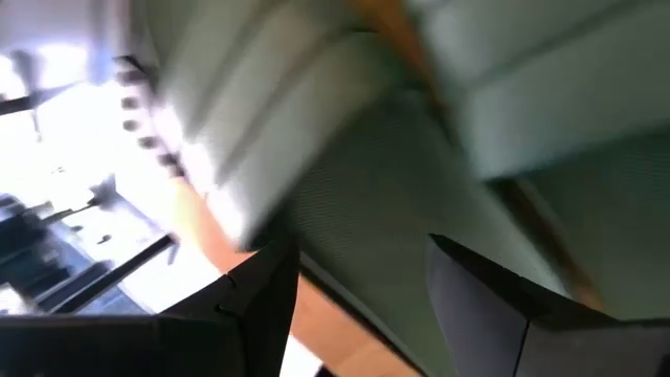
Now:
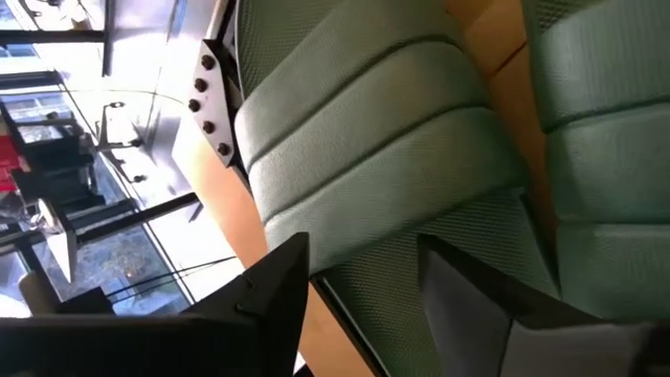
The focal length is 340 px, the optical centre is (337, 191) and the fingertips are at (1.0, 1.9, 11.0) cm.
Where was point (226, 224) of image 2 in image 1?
[205, 243]
